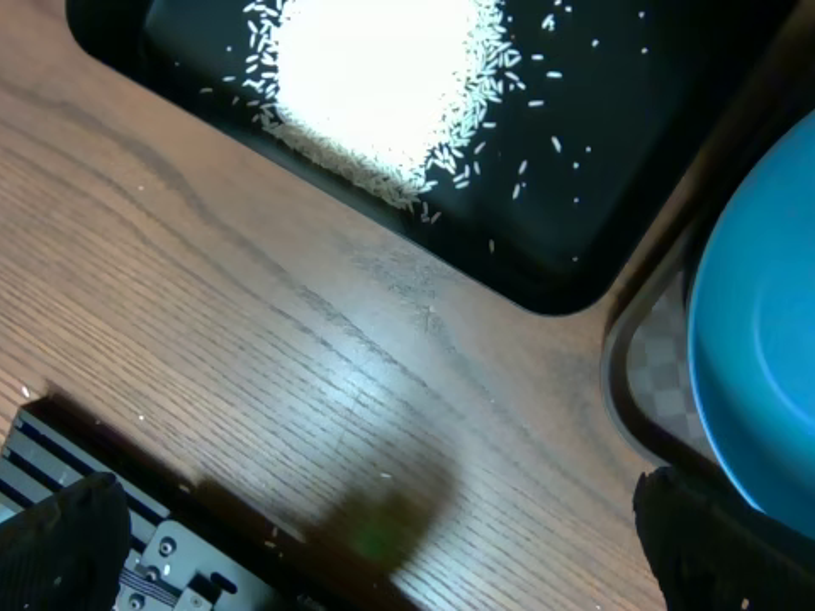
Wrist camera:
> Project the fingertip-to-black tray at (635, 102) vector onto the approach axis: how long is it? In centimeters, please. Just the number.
18.7
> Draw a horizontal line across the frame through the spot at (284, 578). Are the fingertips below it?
no
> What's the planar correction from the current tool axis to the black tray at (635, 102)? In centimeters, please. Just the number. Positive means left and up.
(-11.4, 4.7)
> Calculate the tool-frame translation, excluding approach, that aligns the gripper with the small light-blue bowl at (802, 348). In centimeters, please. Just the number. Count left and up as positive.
(-18.7, -5.0)
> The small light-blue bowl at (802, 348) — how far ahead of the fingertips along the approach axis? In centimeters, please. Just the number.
13.7
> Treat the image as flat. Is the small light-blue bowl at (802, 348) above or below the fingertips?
above
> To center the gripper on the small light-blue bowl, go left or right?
right
